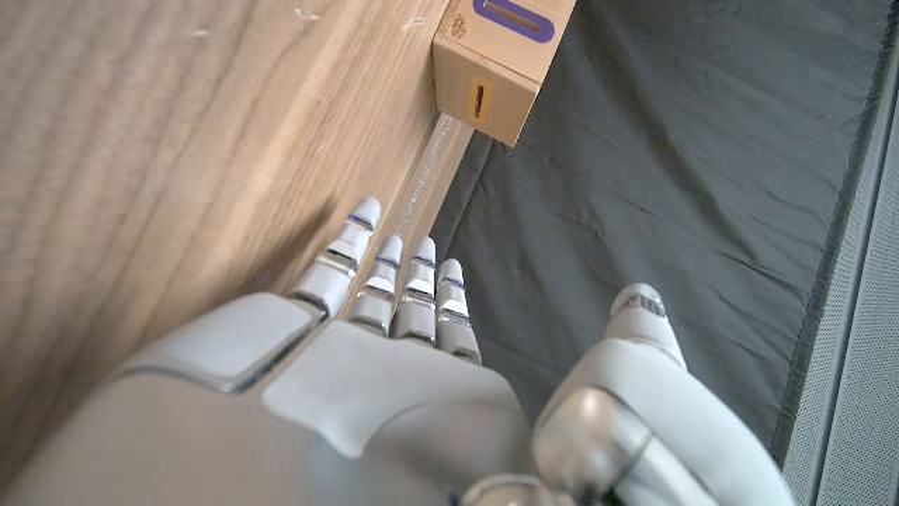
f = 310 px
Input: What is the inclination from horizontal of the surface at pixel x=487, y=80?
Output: About 88°.
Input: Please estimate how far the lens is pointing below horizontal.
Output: About 3°.
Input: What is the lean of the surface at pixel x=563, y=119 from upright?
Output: About 1°.
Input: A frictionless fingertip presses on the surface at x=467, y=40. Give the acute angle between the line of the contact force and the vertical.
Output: About 89°.
